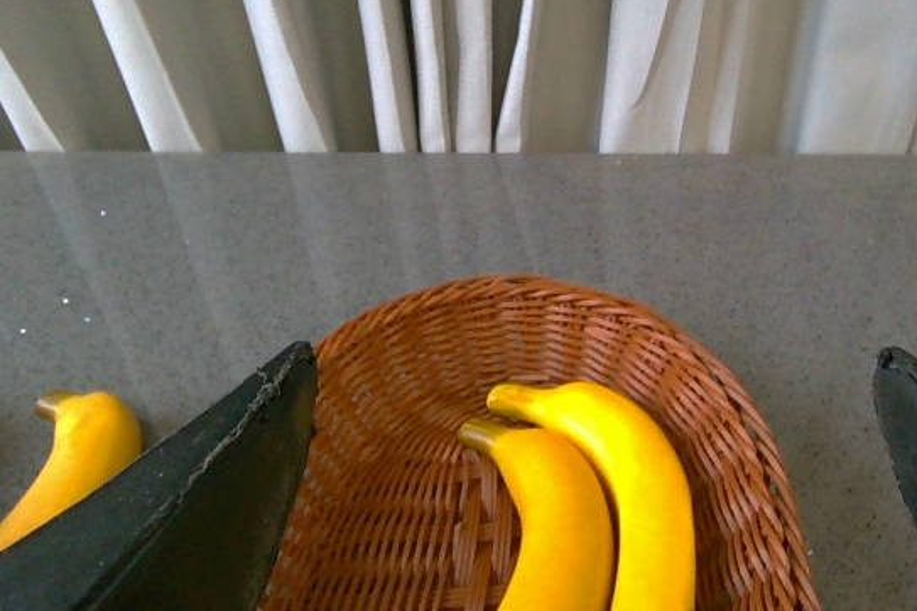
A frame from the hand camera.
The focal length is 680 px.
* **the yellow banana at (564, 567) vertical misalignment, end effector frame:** down by 0.17m
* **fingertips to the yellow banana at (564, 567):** 0.19m
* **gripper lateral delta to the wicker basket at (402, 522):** left by 0.07m
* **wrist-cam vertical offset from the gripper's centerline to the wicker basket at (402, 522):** down by 0.22m
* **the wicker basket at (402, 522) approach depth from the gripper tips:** 0.13m
